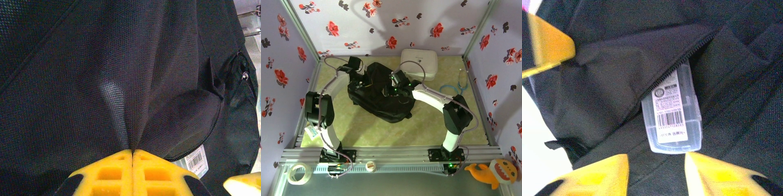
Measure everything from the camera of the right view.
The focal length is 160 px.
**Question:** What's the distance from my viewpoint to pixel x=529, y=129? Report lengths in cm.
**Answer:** 38.1

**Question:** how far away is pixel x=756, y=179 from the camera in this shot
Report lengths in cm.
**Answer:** 6.1

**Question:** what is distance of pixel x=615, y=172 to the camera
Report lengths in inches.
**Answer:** 2.7

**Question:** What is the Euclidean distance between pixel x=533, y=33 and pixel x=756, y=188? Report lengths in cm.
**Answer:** 15.5

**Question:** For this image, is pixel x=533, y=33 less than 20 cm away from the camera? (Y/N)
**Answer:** Y

